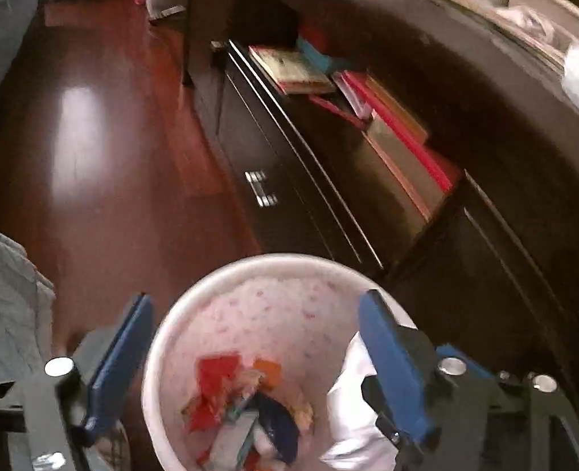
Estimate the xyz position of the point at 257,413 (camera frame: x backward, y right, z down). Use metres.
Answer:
(-0.381, -0.034, 0.215)

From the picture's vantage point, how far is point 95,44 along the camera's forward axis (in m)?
1.32

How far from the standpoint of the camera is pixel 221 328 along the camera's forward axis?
0.34m

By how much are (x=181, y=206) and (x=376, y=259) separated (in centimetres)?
64.1

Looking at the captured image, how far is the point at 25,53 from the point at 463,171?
1.86 m

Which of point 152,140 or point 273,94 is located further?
point 152,140

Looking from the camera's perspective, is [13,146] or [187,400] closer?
[187,400]

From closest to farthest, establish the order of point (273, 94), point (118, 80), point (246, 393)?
point (246, 393) → point (273, 94) → point (118, 80)

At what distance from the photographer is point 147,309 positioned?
104 millimetres

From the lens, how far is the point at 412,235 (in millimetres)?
442

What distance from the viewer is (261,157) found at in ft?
2.16

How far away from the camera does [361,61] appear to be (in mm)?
340

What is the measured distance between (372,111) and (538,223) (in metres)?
0.41

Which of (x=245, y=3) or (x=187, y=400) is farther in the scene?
(x=245, y=3)

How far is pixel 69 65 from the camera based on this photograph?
117.7 centimetres

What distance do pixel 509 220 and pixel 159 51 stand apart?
161.7 centimetres

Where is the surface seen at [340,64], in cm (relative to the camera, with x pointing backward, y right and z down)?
(-63.2, 10.8, -33.6)

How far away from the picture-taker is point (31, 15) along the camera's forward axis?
0.98m

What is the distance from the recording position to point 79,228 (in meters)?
0.78

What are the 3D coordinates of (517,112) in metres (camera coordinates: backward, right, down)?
(-0.198, 0.165, -0.081)

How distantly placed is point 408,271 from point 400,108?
0.21m

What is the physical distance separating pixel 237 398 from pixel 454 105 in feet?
1.27

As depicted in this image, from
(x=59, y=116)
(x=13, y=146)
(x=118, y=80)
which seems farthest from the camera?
(x=118, y=80)
